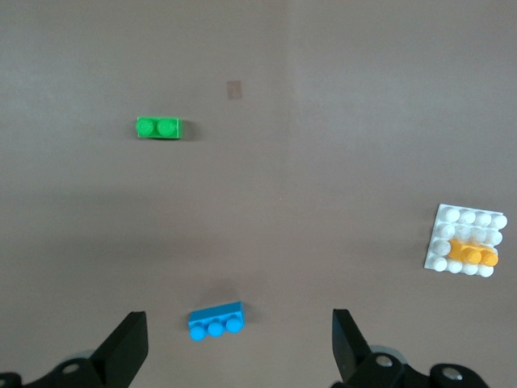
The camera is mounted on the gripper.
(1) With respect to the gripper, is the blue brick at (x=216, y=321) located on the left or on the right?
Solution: left
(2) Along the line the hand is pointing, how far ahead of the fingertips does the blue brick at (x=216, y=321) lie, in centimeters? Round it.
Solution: roughly 37 centimeters
